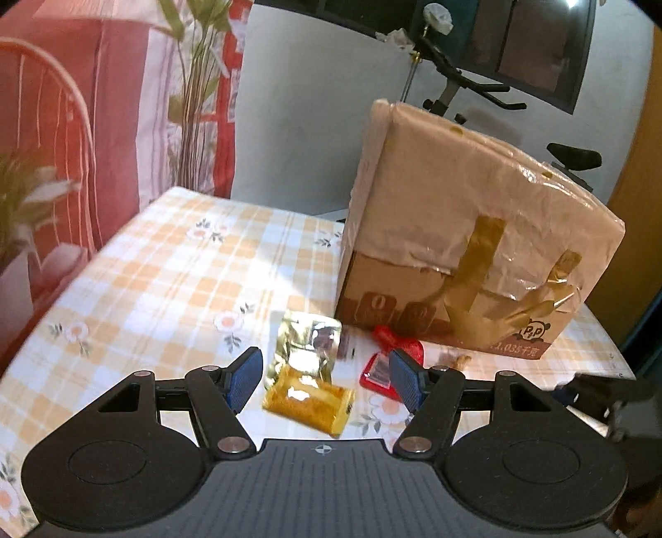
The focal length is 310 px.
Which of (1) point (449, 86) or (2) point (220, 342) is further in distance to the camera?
(1) point (449, 86)

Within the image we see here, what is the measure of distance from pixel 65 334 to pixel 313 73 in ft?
4.107

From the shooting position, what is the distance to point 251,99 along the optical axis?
3.187 ft

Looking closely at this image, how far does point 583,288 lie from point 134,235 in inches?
22.69

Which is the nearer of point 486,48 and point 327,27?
point 327,27

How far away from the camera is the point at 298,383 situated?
0.244 meters

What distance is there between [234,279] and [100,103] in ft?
1.005

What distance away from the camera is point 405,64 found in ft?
4.390

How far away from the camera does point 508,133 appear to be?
1155 mm

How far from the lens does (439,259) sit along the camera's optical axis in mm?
263

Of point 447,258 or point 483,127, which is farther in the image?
point 483,127

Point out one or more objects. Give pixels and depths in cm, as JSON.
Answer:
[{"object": "checked tablecloth", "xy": [165, 264], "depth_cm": 34.1}, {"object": "taped cardboard box", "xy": [463, 231], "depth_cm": 24.4}]

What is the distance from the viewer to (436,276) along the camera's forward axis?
275 millimetres

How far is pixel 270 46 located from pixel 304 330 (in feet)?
3.551

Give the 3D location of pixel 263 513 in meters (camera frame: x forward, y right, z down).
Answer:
(0.041, -0.010, 0.040)

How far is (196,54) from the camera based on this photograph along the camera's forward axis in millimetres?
437

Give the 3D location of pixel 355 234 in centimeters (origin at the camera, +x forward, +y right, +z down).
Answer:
(26.8, 2.8, -4.0)

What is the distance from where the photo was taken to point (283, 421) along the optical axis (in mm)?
227
